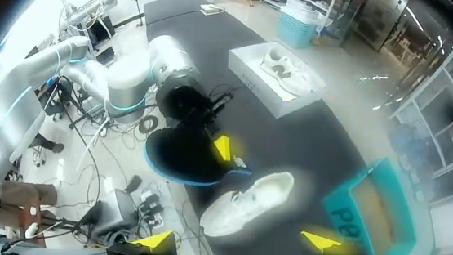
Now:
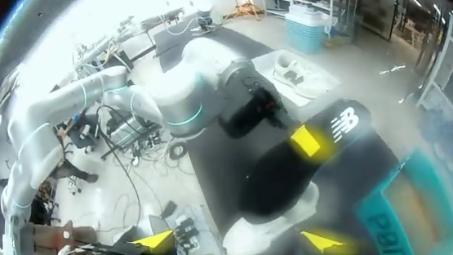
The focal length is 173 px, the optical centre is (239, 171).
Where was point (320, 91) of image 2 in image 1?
[305, 89]
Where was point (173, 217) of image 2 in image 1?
[138, 192]
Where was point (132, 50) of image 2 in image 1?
[117, 16]
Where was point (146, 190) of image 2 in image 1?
[112, 163]
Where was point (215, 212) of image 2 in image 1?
[191, 192]
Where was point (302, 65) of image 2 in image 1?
[292, 62]
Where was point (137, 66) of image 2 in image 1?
[119, 33]
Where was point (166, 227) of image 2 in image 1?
[131, 202]
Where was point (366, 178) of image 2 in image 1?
[334, 176]
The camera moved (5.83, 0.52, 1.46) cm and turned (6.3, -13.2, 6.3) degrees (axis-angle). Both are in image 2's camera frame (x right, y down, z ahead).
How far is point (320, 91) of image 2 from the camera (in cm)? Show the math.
Same point in image 1: (305, 89)
Lens distortion: too large to triangulate
Estimated depth ≈ 58.6 cm
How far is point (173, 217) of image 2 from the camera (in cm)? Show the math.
Same point in image 1: (138, 192)
Lens distortion: too large to triangulate
Estimated depth ≈ 123.3 cm
